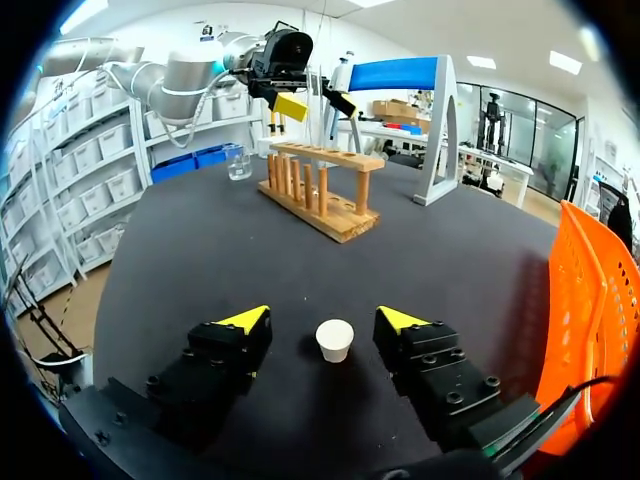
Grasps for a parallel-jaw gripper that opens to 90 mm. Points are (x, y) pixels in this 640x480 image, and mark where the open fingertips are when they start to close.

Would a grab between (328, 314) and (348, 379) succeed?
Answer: Yes

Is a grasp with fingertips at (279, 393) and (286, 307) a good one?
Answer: No

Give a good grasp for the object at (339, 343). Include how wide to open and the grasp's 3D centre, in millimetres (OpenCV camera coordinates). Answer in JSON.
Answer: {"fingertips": [[301, 344], [368, 344]], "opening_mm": 43, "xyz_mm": [7, 71, 121]}

